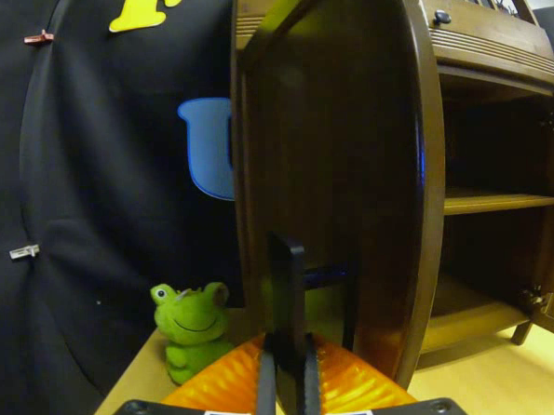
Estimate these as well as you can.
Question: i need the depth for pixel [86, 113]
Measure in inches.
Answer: It's 5.2 inches away.

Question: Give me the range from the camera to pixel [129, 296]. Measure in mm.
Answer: Close to 157 millimeters.

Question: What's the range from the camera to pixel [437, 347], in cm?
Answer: Depth: 7.7 centimeters.

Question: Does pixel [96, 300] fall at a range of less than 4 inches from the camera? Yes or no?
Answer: no

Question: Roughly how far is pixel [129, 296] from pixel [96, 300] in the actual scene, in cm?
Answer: 2.3 centimeters

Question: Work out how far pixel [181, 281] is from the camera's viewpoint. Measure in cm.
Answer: Pixel [181, 281] sits about 16.3 centimeters away.

